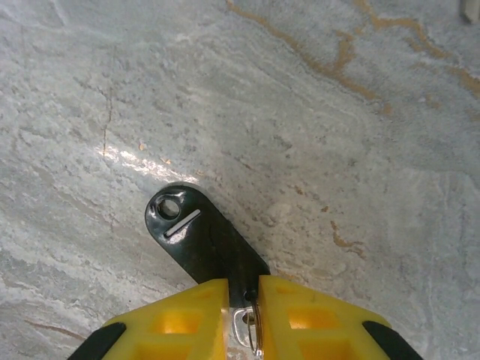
the black key tag at (x=196, y=233) len (centimeters): 5
range to the black key tag at (x=196, y=233) (centimeters): 9
the small silver key at (x=244, y=327) ↔ the black key tag at (x=196, y=233) distance (centimeters): 4
